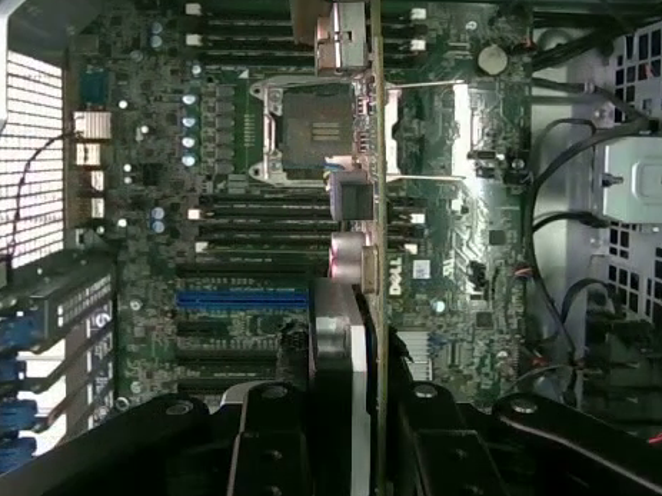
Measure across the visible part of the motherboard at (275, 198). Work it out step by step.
Real span: about 29.8 cm
Endpoints: (79, 198), (519, 198)
Span in pixels = 519 - 79 = 440 px
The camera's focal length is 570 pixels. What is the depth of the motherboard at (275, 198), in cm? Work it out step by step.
Depth = focal length * real span / span in pixels = 570 * 29.8 / 440 = 38.6 cm
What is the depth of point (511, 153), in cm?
38.9
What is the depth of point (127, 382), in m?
0.391
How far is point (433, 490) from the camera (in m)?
0.075
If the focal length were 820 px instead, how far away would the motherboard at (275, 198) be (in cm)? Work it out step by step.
Depth = focal length * real span / span in pixels = 820 * 29.8 / 440 = 55.5 cm
